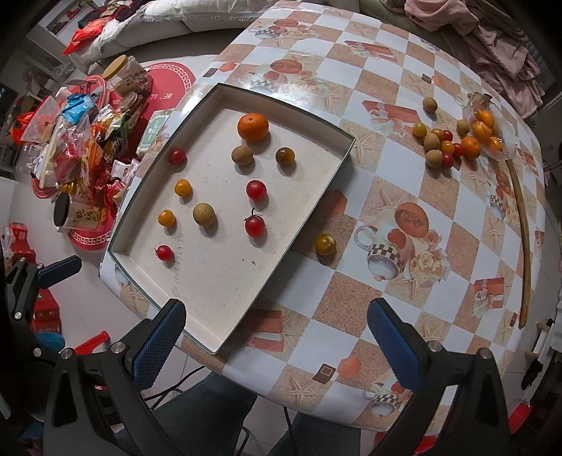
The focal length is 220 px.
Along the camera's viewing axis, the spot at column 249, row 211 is 9.8 inches out.
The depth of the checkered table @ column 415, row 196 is 9.0 inches.
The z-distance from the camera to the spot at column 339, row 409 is 8.3 inches.
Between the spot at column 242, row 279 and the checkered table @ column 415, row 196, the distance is 9.3 inches.
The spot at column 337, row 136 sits 8.9 inches from the camera.
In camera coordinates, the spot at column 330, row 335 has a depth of 9.1 inches.
